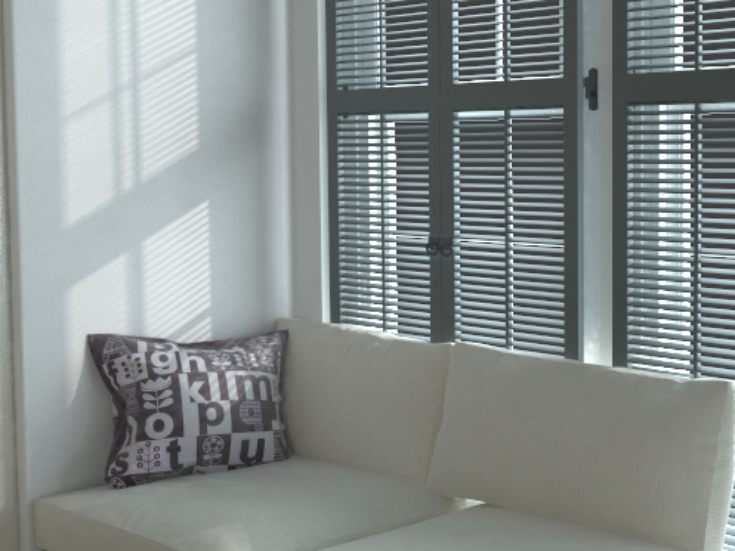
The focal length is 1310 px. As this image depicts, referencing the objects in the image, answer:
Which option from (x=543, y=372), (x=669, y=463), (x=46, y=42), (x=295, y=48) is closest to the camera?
(x=669, y=463)

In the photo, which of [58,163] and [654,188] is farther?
[58,163]

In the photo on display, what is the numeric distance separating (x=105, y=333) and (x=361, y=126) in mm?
837

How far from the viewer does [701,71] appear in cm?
254

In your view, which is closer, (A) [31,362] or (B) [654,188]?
(B) [654,188]

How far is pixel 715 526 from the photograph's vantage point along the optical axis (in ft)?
8.15

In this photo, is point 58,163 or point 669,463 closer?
point 669,463

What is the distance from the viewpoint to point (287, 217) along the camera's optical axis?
3609 millimetres

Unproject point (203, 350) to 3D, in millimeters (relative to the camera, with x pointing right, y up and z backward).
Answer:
(-407, -187, -3335)

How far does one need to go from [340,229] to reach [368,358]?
0.38 m

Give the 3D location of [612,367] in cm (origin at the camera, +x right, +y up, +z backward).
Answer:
(52, -20, -278)

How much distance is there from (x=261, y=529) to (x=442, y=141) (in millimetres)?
1005

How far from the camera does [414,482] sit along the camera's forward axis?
3073 mm

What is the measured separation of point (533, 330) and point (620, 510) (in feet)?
1.68

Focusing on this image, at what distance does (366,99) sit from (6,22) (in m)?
0.87

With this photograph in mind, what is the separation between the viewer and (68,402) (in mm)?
3225

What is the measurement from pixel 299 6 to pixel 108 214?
0.78 m

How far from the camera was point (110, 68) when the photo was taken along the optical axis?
3235 mm

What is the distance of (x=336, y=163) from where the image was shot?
11.3 ft

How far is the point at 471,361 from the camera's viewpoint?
118 inches

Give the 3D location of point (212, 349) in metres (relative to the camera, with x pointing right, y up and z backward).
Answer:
(-0.39, -0.19, -3.39)

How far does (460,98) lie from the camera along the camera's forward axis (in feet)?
10.1

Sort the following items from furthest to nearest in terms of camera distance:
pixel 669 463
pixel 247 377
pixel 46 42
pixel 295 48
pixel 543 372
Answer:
pixel 295 48
pixel 247 377
pixel 46 42
pixel 543 372
pixel 669 463
